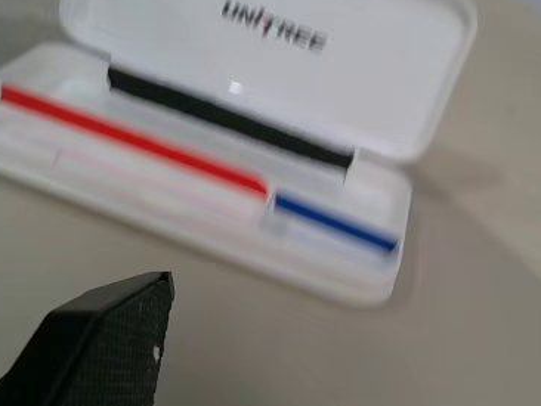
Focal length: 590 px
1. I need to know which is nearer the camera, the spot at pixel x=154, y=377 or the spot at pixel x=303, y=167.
the spot at pixel x=154, y=377
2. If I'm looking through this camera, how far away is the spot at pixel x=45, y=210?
24.8 centimeters
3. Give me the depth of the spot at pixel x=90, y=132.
28.4 centimeters
